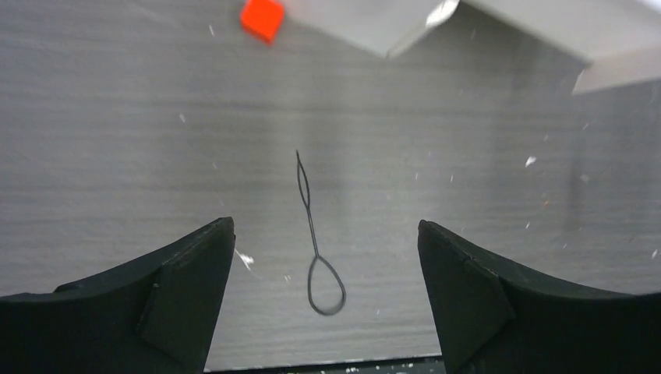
measured depth of the surface at (108, 72):
25.2 cm.
3D distance between the surface at (380, 71) and the surface at (108, 72):
21.4 cm.
farther of the surface at (412, 23) and the surface at (469, 324):
The surface at (412, 23).
farther one between the surface at (171, 315) and the surface at (380, 71):
The surface at (380, 71).
Euclidean distance the surface at (469, 324) to the surface at (291, 146):
21.2 cm.
which farther the surface at (613, 267) vs the surface at (291, 146):
The surface at (613, 267).
